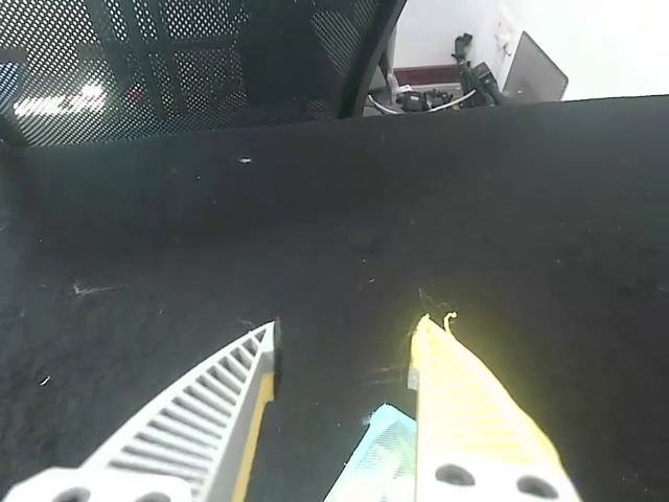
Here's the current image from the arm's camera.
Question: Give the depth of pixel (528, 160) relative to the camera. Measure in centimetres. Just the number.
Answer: 44.6

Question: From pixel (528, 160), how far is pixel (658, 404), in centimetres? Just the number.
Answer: 23.5

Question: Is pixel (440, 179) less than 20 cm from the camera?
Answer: Nope

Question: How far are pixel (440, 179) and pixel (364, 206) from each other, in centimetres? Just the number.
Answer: 7.8

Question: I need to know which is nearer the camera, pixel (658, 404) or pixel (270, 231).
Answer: pixel (658, 404)

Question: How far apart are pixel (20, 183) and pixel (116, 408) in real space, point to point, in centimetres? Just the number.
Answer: 27.1

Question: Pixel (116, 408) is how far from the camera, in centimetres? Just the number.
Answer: 30.2

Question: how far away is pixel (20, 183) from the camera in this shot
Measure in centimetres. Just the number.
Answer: 45.4

